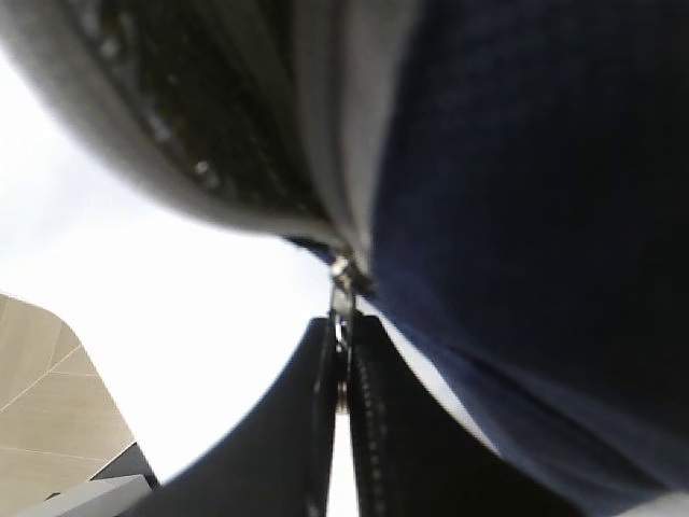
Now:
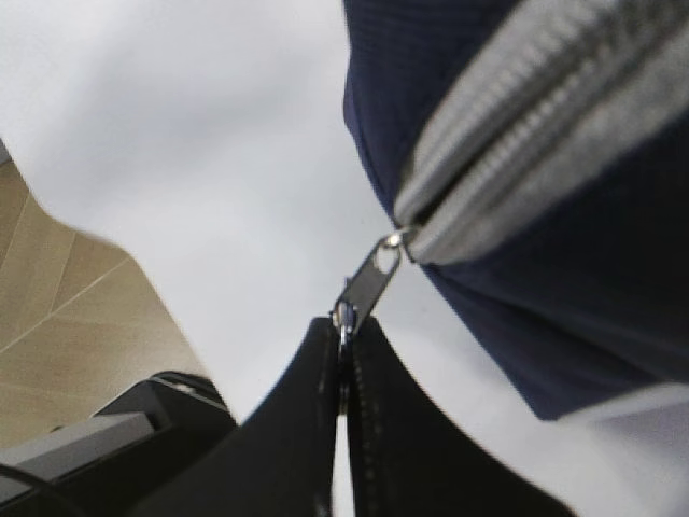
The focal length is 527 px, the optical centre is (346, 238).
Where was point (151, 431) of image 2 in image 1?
[151, 490]
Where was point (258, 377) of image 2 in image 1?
hidden
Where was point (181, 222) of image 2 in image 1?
[122, 287]
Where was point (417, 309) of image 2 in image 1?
hidden
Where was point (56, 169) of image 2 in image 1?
out of view
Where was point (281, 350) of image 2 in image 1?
hidden
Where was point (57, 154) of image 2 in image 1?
out of view
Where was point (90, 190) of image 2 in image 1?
[24, 255]
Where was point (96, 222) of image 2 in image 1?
[29, 292]
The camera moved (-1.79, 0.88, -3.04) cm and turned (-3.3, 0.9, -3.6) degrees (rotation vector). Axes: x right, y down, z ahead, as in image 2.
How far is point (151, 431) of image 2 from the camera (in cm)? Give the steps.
Match in image 1: (151, 490)
Lens distortion: small
Without the rotation = (151, 490) rotated by (3.3, -0.9, 3.6) degrees = (132, 442)
Parallax in x = 132 - 151 = -19 px
Pixels from centre = 132 - 346 = -214 px
Depth = (focal length * move right - pixels from centre * move ahead) / parallax = (527 * (-1.79) - (-214) * (-3.04)) / (-19) = (-943.33 - 650.56) / (-19) = -1593.89 / (-19) = 83.9 cm
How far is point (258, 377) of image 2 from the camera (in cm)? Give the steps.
Match in image 1: hidden, so can't triangulate
Depth: about 21.1 cm
